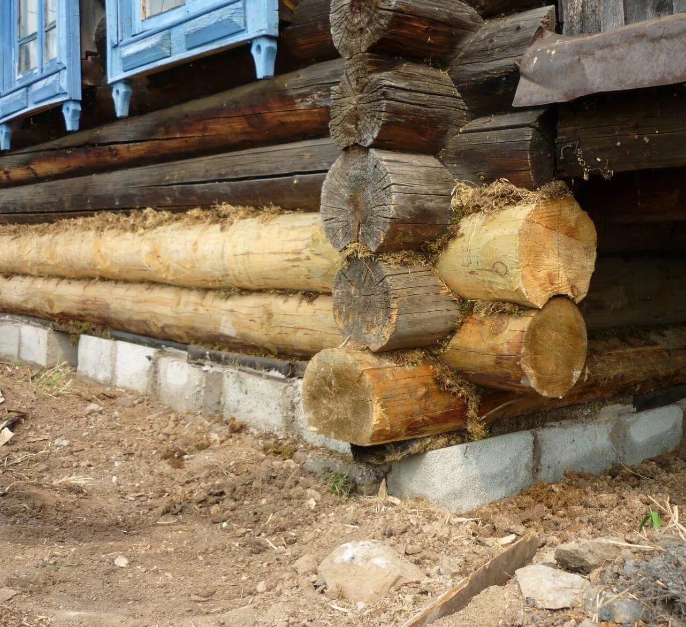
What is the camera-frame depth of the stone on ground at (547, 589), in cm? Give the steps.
Edges: (515, 576), (585, 596)
Real size across the view: about 26.9 cm
Size in the image = sqrt((585 - 515)^2 + (596 - 576)^2) = 73 px
Focal length: about 760 px
Depth = focal length * real size / size in the image = 760 * 26.9 / 73 = 280.1 cm
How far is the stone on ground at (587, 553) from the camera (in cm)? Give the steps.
Edges: (554, 557), (621, 552)
Real size across the view: about 24.7 cm
Size in the image = sqrt((621 - 554)^2 + (557 - 552)^2) = 67 px
Depth = focal length * real size / size in the image = 760 * 24.7 / 67 = 280.2 cm
